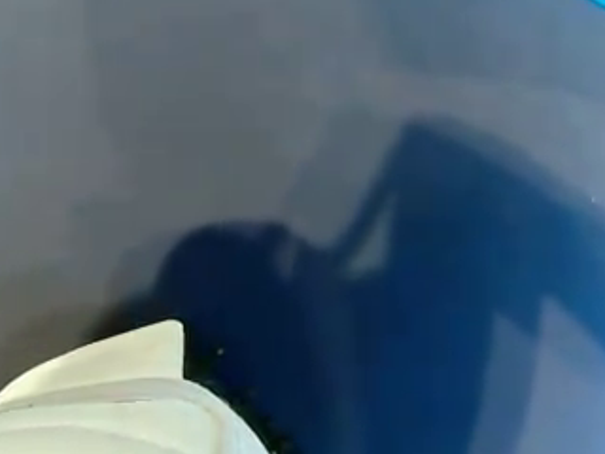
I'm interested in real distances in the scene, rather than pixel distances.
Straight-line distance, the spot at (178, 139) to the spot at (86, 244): 6cm.
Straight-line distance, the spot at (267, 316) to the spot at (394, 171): 9cm.
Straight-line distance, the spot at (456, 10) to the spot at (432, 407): 24cm.
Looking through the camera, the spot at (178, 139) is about 16cm away.
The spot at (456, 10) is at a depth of 22cm.
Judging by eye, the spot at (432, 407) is 17cm from the camera.
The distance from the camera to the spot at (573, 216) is 21cm.
